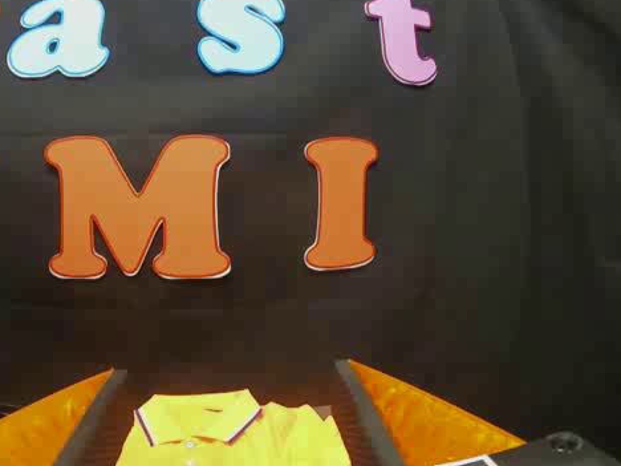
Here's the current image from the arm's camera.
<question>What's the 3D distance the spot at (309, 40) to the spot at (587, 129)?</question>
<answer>0.748 m</answer>
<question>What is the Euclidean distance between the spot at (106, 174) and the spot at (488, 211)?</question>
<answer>0.893 m</answer>
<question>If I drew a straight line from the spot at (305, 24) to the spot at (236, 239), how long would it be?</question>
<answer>0.566 m</answer>
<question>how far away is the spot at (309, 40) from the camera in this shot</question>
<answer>0.858 m</answer>
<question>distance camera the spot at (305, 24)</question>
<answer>0.851 m</answer>
